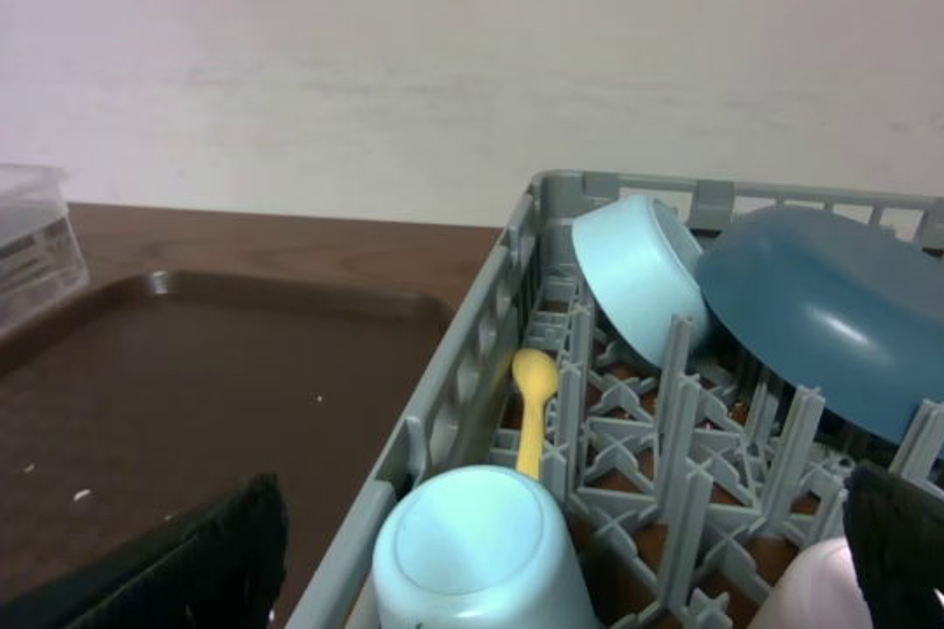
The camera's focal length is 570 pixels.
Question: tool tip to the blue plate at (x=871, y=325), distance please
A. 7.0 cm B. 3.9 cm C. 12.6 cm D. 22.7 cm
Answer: D

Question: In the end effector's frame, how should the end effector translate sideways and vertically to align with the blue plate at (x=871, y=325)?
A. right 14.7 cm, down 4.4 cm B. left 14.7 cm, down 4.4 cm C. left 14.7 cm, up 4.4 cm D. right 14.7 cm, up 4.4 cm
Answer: A

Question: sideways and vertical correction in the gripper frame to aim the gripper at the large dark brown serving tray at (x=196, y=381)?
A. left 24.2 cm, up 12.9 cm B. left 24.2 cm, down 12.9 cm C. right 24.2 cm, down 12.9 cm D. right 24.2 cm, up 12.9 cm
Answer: B

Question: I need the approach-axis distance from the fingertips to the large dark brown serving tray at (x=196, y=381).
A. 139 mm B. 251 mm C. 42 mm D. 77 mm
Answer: B

